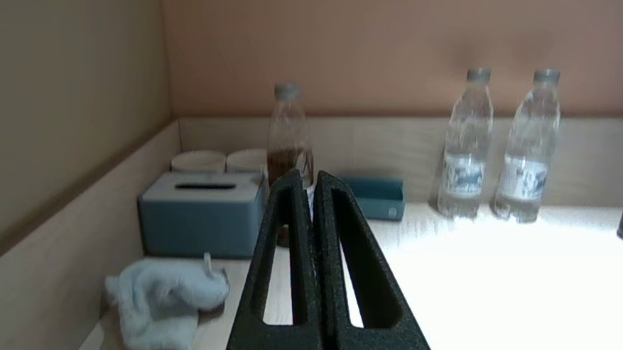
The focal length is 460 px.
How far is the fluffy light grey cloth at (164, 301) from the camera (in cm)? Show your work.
Real size: about 9.9 cm
Edge pixels: (118, 276), (198, 320)
Apparent size = sqrt((198 - 118)^2 + (320 - 276)^2) = 91 px
Depth = focal length * real size / apparent size = 460 * 9.9 / 91 = 50.0 cm
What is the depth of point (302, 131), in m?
0.608
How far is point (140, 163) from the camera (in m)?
0.626
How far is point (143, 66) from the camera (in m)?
0.657
